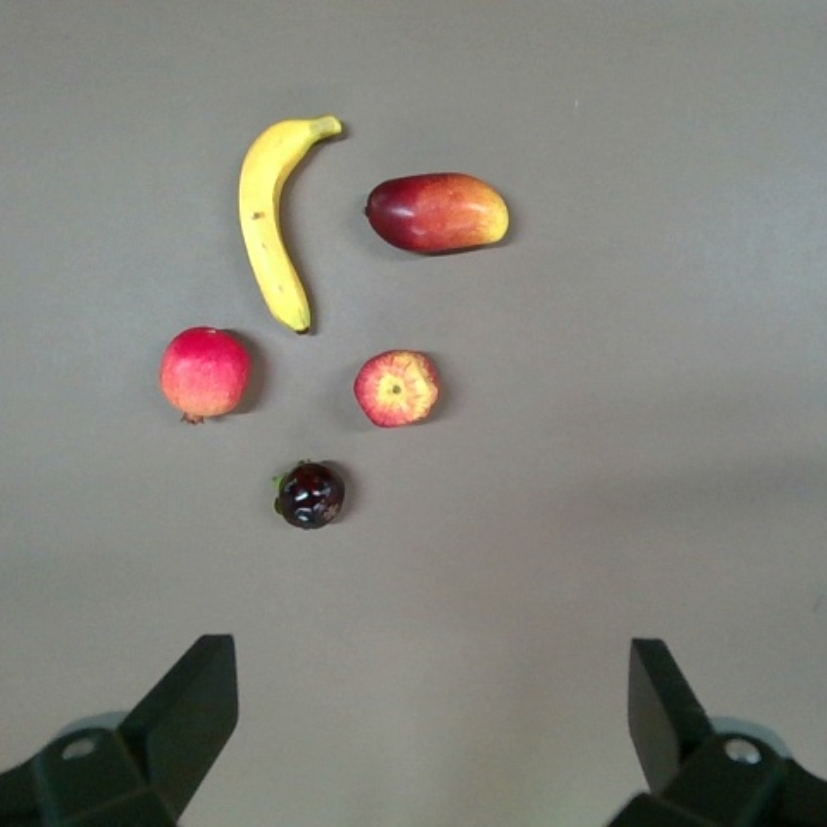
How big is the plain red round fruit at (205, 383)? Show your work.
Physical size ≈ 8.0 cm
Edges: (205, 328), (205, 419)
Size in pixels = 419 - 328 = 91 px
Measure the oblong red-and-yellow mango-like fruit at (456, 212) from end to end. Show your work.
Physical size ≈ 12.1 cm
Edges: (366, 212), (507, 212)
Size in pixels = 507 - 366 = 141 px
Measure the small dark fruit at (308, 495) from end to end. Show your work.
Physical size ≈ 5.9 cm
Edges: (306, 528), (312, 463)
Size in pixels = sqrt((312 - 306)^2 + (528 - 463)^2) = 65 px
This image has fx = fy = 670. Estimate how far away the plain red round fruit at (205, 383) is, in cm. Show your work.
Distance from the camera = focal length * physical size / size in pixels = 670 * 8.0 / 91 = 58.9 cm
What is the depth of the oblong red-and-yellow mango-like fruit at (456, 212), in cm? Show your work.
Distance from the camera = focal length * physical size / size in pixels = 670 * 12.1 / 141 = 57.5 cm
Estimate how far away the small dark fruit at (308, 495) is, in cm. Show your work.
Distance from the camera = focal length * physical size / size in pixels = 670 * 5.9 / 65 = 60.8 cm
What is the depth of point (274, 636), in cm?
66.8
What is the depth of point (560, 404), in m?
0.63
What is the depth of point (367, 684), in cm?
67.3
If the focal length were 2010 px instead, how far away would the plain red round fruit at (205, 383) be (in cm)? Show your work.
Distance from the camera = focal length * physical size / size in pixels = 2010 * 8.0 / 91 = 176.7 cm
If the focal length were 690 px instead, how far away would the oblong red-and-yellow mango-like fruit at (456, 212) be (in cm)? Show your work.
Distance from the camera = focal length * physical size / size in pixels = 690 * 12.1 / 141 = 59.2 cm
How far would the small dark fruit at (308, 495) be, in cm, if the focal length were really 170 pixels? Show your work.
Distance from the camera = focal length * physical size / size in pixels = 170 * 5.9 / 65 = 15.4 cm
